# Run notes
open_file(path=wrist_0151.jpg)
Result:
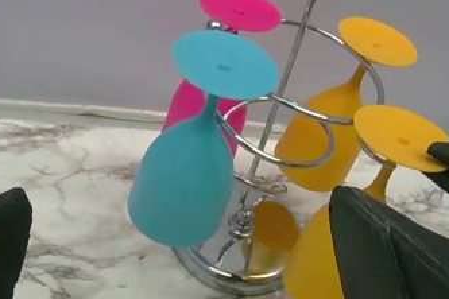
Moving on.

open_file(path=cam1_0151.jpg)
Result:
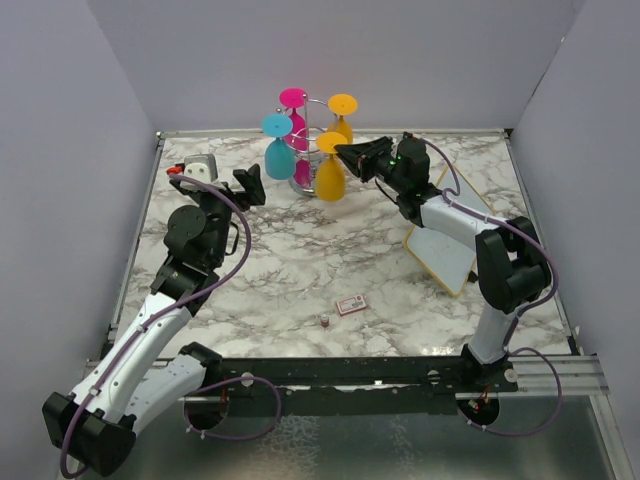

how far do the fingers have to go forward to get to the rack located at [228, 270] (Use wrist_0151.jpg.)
6.0 inches
